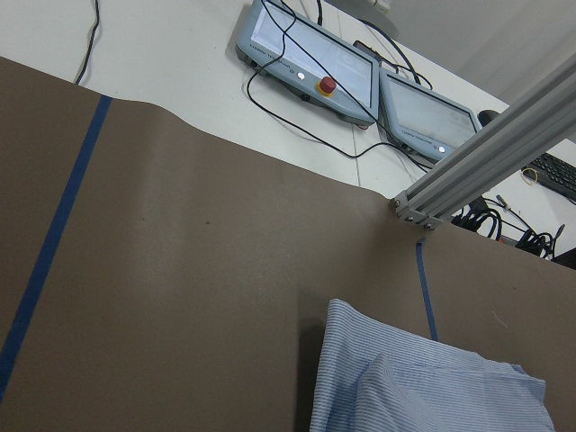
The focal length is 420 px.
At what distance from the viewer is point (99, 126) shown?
0.398 meters

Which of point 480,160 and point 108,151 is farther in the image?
point 480,160

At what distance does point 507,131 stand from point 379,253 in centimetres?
18.9

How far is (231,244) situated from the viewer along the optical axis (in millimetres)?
405

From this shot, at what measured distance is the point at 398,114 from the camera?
2.828 feet

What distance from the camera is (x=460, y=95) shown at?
115.0 centimetres

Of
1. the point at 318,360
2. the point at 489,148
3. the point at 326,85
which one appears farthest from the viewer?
the point at 326,85

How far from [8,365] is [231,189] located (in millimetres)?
244

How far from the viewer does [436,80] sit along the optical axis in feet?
3.691

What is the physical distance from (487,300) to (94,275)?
48.2cm

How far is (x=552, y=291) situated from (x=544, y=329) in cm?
9.3

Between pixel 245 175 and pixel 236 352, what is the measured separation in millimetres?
193

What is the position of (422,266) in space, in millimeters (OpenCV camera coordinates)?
(169, 61, 528)

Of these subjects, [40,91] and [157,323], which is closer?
[157,323]

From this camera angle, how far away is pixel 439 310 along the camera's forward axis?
19.82 inches

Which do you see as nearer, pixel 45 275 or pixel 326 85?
pixel 45 275

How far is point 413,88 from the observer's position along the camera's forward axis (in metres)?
0.958

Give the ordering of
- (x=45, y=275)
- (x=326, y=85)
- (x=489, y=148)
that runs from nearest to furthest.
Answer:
(x=45, y=275) → (x=489, y=148) → (x=326, y=85)

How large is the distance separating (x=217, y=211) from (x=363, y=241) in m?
0.182

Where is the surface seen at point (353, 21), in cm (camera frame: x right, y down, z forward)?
(16.5, -50.1, 106.2)

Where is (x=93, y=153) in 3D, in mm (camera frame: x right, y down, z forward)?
(-177, -59, 380)

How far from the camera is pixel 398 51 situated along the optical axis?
1.098 meters

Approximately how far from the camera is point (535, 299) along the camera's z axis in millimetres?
619
